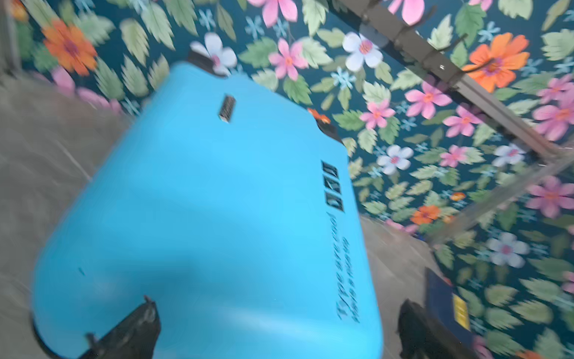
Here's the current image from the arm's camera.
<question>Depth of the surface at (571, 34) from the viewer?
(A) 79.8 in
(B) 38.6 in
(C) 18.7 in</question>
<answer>C</answer>
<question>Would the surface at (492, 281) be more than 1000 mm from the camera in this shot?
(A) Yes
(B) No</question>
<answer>B</answer>
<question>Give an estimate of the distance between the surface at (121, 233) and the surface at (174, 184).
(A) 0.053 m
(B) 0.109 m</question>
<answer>A</answer>
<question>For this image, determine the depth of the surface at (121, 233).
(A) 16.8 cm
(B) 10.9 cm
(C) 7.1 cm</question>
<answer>A</answer>
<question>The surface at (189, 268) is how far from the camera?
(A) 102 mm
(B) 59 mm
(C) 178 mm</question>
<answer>C</answer>
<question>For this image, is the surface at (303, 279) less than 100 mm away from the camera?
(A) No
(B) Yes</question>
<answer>A</answer>
